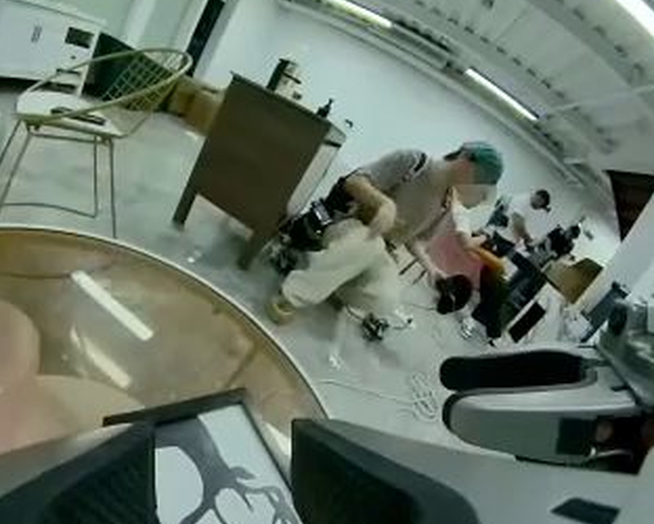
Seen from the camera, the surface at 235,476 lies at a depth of 23 cm.
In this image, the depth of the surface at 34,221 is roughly 80 cm.
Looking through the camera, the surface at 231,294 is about 123 cm away.
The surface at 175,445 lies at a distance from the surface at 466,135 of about 578 cm.
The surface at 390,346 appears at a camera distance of 173 cm.
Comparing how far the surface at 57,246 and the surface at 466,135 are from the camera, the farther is the surface at 466,135.
